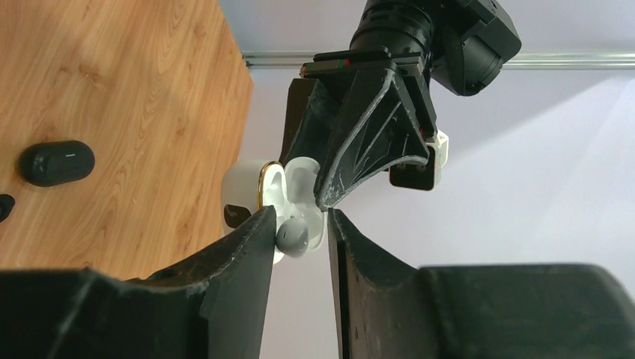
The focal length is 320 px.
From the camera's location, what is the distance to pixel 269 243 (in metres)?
0.134

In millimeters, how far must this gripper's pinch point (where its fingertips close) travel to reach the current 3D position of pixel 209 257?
66

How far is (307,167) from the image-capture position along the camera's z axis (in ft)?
0.552

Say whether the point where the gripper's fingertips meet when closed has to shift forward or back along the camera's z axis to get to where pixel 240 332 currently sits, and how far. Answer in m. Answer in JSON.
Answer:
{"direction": "back", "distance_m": 0.063}

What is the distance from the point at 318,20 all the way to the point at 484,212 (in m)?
0.553

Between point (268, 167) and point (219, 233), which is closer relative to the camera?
point (268, 167)

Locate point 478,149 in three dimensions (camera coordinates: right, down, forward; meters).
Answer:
(0.363, -0.063, 0.704)

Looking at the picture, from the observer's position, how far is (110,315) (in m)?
0.038

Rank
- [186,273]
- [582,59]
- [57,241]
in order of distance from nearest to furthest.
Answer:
[186,273] < [57,241] < [582,59]

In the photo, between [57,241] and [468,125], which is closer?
[57,241]

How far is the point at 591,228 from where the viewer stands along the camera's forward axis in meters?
0.620

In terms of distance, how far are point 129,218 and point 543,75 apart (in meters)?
0.906

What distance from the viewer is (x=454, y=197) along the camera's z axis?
672mm

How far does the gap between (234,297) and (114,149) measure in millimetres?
378

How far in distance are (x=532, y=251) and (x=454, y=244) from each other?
0.471 feet

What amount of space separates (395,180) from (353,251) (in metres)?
0.215

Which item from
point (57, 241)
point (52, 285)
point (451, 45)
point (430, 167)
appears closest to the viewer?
point (52, 285)

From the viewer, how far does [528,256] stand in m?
0.614

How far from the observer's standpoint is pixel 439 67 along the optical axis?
0.262 m

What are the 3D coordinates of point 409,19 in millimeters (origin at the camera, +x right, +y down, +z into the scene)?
(65, -108, 219)

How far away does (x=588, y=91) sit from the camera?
2.388 ft

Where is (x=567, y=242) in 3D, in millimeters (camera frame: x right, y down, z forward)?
(491, 126, 615)

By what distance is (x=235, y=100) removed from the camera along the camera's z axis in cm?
73.3

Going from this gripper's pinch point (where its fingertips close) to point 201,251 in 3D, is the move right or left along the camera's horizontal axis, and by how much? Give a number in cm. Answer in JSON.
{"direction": "left", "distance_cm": 2.7}

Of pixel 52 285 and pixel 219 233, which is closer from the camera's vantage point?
pixel 52 285

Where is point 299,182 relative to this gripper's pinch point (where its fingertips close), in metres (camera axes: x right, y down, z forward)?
(-0.002, -0.015, 0.019)

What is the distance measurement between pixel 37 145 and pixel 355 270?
325 mm
